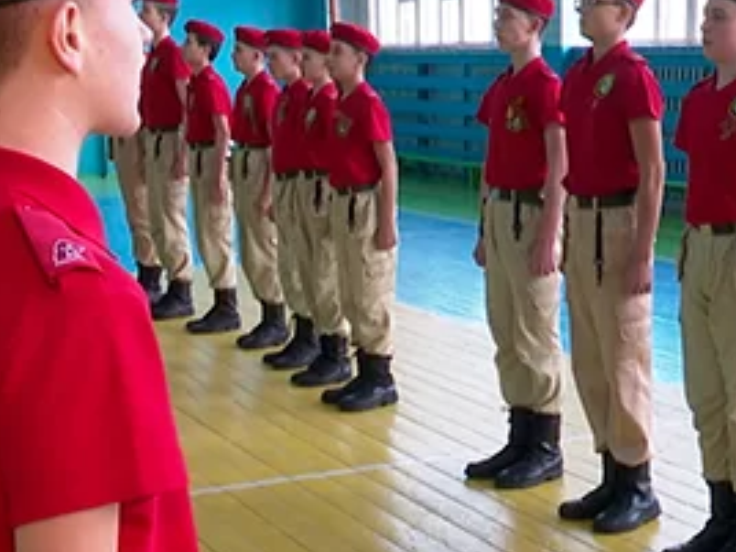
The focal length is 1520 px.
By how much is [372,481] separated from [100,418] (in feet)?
15.9

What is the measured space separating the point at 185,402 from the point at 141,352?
629 cm

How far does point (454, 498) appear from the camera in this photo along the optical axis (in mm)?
5735

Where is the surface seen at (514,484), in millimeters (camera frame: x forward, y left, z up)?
(5829, -570, -807)

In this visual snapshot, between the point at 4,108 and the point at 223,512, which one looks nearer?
the point at 4,108

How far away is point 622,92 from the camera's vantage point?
5.11 meters

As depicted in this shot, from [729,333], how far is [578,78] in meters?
1.17

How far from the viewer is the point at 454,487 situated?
5.88 meters

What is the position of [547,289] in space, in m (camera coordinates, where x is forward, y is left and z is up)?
(5.85, -0.70, -0.05)

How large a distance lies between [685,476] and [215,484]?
185 cm

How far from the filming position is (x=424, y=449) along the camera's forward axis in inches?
255

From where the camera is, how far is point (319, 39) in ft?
25.1

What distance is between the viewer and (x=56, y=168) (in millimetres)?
1360

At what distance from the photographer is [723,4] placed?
4.58 metres

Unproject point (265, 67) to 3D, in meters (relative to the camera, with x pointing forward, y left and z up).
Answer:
(8.90, 0.59, 1.21)

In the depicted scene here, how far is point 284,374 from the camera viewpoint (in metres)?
8.04

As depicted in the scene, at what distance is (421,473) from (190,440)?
1.21 metres

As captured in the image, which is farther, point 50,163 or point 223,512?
point 223,512

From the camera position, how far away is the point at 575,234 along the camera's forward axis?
5.39 metres

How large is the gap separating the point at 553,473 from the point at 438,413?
1.25 m
